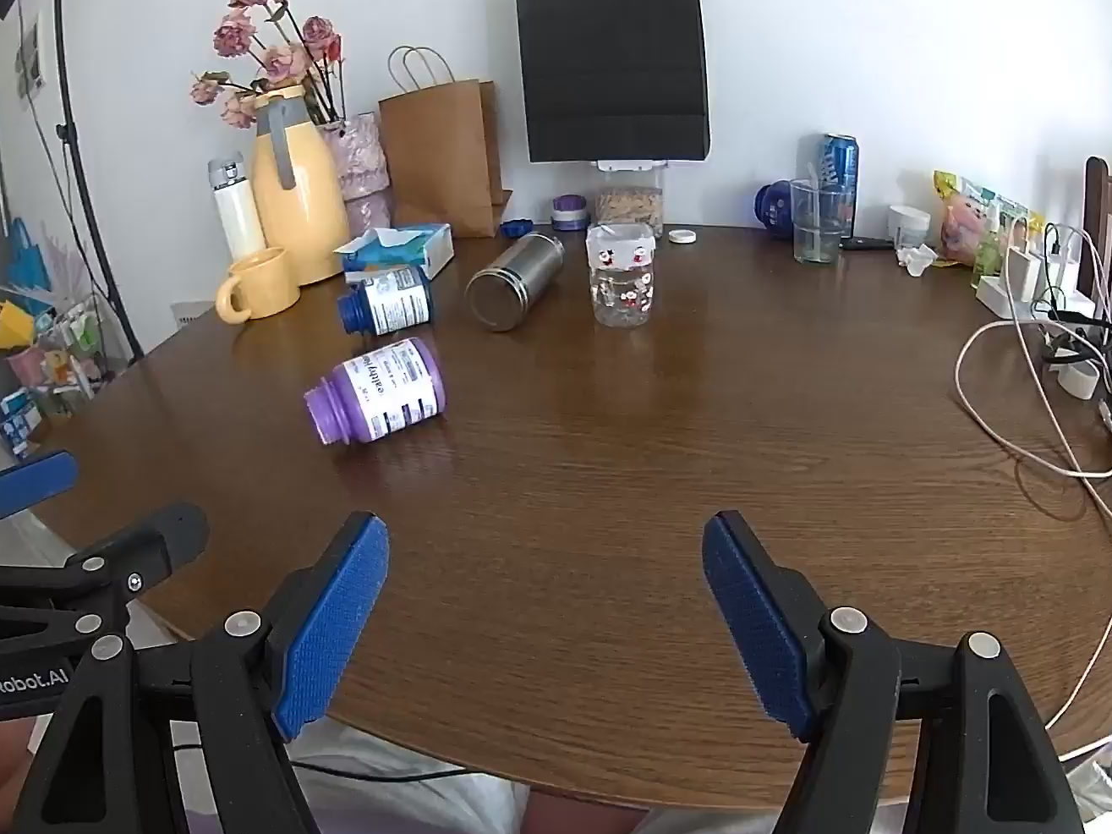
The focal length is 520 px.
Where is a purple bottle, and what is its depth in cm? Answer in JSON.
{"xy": [377, 392], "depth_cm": 35.4}
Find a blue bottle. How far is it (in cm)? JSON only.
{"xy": [391, 301], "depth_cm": 51.0}
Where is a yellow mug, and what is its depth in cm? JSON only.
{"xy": [265, 286], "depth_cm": 62.5}
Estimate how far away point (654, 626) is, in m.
0.235
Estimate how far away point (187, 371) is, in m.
0.532
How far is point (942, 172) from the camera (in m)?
0.572
